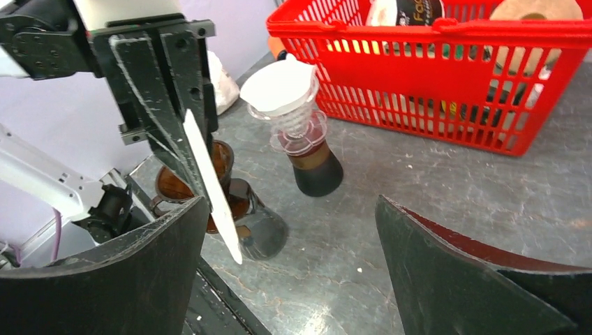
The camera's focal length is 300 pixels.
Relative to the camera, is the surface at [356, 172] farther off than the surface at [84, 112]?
nope
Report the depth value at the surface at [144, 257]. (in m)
0.087
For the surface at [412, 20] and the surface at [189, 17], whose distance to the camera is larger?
surface at [189, 17]
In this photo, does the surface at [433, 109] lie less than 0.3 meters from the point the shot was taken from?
nope
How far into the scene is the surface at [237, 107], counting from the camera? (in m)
0.818
